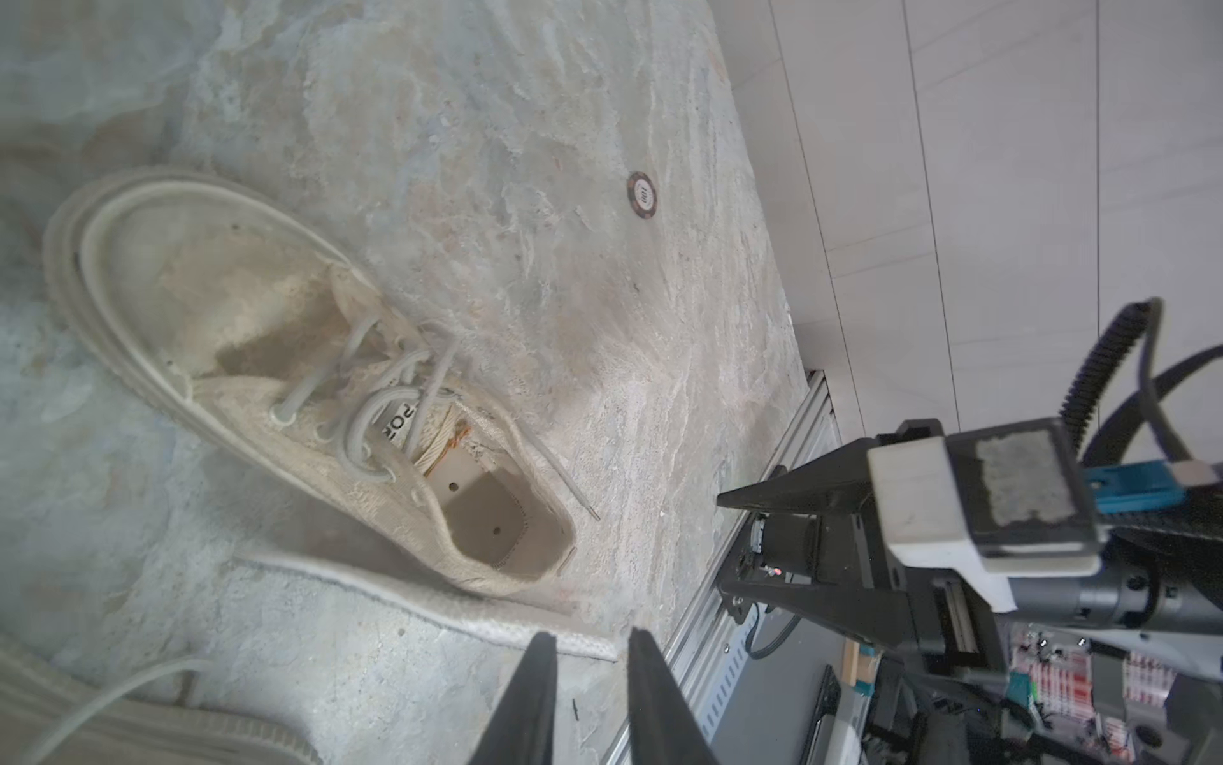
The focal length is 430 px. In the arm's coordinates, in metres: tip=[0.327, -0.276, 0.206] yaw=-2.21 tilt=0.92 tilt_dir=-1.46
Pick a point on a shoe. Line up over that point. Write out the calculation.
Shoe: at (214, 301)
Where the gripper would land: (354, 532)
Offset right in the image: about -0.064 m
Offset up in the image: about 0.094 m
Image right, in the arm's axes = (cos(yaw), sin(yaw)) = (cos(-2.21), sin(-2.21)) = (-0.597, -0.803)
Image up, in the arm's axes = (-sin(yaw), cos(yaw)) = (0.803, -0.597)
Move = offset right * image right + offset up * image up = -0.064 * (-0.597, -0.803) + 0.094 * (0.803, -0.597) = (0.114, -0.005) m
Goal = tip + move = (0.327, -0.276) + (0.114, -0.005) = (0.441, -0.281) m
Length of the move = sqrt(0.114^2 + (-0.005)^2) = 0.114 m
Already lined up (within 0.02 m)? 0.114 >= 0.02, so no
